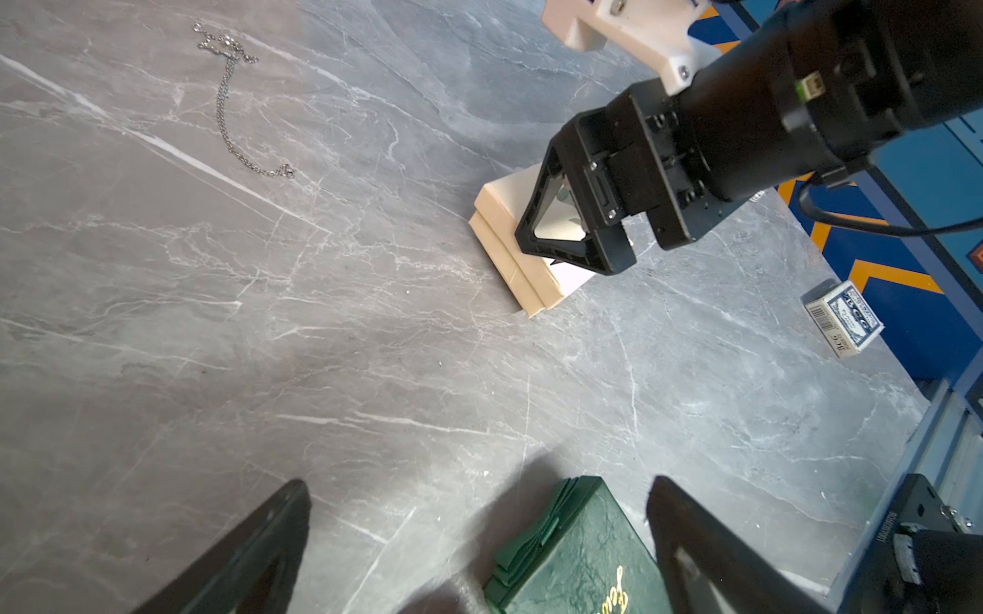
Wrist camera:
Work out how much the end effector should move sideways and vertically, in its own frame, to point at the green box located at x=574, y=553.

right by 0.049 m, then down by 0.104 m

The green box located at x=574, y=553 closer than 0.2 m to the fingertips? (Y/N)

Y

